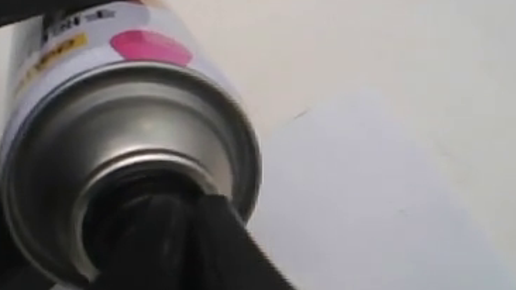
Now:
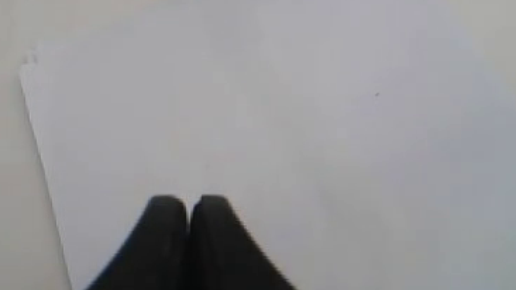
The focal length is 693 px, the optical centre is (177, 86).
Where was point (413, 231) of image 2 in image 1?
out of view
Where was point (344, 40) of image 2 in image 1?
[357, 272]
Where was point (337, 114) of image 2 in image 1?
out of view
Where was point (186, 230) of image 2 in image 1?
on the gripper
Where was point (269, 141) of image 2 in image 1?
out of view
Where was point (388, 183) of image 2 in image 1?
out of view
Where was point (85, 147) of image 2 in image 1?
out of view
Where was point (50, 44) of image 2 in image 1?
out of view
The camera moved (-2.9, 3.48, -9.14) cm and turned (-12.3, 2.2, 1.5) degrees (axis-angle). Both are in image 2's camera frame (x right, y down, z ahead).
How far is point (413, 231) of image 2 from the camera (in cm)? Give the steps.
In image 1: out of view, so can't triangulate
Depth: about 30.7 cm
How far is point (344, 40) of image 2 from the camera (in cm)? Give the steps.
In image 1: (357, 272)
Lens distortion: small
Without the rotation = (357, 272) rotated by (12.3, -2.2, -1.5) degrees = (326, 114)
Shift in y = 114 - 40 = 74 px
Pixels from centre = 114 - 86 = 28 px
Depth = (focal length * move down - pixels from centre * move ahead) / shift = (693 * 3.48 - 28 * (-9.14)) / 74 = (2411.64 - (-255.92)) / 74 = 2667.56 / 74 = 36.0 cm
